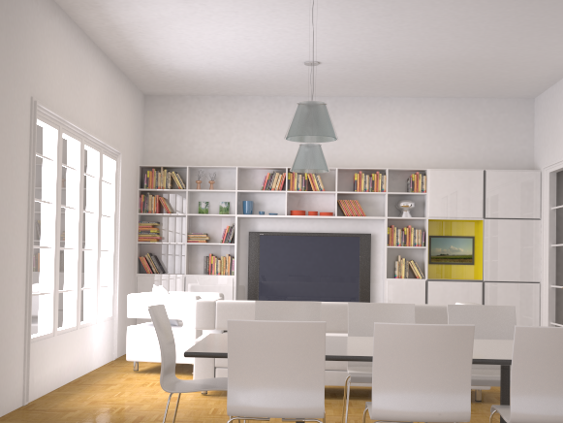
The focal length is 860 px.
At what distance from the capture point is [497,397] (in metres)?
7.91

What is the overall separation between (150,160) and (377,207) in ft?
10.5

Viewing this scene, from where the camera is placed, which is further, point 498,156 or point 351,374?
point 498,156

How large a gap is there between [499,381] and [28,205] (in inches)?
155

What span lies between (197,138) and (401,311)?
6443 millimetres

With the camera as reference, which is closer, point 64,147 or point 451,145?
point 64,147

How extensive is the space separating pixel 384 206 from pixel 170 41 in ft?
13.4

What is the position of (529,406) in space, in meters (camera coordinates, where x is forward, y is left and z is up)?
(4.09, -1.18, -0.93)

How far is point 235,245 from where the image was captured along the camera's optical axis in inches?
452

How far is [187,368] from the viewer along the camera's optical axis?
9572mm

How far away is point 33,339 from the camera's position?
23.6 feet

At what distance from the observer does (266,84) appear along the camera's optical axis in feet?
36.7

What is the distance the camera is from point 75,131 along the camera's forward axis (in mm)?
8404

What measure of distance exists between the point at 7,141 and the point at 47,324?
78.2 inches

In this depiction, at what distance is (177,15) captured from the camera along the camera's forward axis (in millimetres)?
8089

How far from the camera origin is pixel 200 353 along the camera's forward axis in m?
4.51

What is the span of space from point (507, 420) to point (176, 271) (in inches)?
315

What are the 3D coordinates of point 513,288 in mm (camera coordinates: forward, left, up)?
(11329, -3039, -1014)

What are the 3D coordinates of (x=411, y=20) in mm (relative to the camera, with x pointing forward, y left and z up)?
(8186, -1223, 1794)

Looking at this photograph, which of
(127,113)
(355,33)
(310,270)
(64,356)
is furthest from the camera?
(310,270)

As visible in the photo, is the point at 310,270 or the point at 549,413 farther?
the point at 310,270

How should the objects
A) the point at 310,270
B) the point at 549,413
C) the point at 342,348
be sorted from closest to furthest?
the point at 549,413, the point at 342,348, the point at 310,270

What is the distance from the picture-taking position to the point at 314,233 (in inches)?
460
